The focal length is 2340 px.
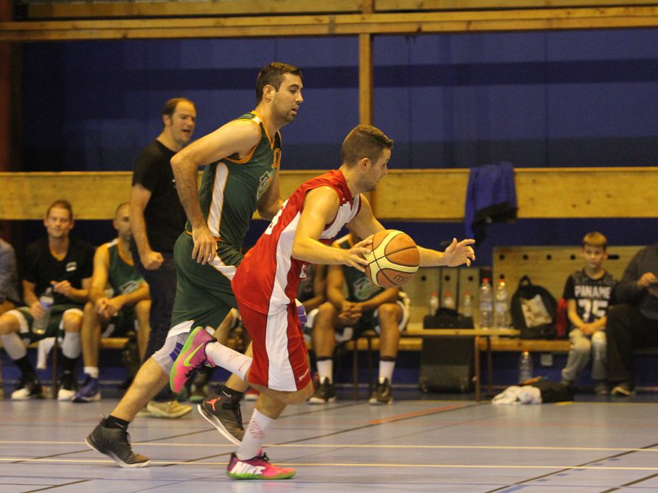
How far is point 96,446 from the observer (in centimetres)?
1030

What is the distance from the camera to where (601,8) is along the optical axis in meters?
20.0

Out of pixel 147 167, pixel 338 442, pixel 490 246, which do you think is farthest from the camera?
pixel 490 246

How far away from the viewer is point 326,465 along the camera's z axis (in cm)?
1041

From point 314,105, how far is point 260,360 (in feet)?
43.2

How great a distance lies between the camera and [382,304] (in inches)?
690

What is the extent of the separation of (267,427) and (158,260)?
458cm

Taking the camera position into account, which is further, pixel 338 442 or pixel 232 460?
pixel 338 442

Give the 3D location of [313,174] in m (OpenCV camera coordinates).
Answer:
(-0.13, -0.60, 19.30)

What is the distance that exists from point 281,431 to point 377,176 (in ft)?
13.6

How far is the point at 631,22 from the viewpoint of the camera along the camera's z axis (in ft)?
62.8

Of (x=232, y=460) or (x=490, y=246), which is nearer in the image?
(x=232, y=460)

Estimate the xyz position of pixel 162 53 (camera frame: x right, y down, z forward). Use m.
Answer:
(-1.63, -1.89, 22.90)

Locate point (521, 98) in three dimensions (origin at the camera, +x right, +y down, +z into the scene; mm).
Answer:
(1784, -1372, 21618)

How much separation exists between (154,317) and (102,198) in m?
5.89

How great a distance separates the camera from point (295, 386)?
9312mm

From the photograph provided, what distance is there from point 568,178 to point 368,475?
9363 millimetres

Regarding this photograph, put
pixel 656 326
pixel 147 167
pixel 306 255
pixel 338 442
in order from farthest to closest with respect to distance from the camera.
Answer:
pixel 656 326 > pixel 147 167 > pixel 338 442 > pixel 306 255

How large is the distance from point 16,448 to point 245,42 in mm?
11202

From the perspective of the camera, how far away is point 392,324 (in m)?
17.3

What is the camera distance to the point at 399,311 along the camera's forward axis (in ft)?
57.4

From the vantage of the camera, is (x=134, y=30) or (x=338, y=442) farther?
(x=134, y=30)

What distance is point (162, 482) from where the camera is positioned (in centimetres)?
940
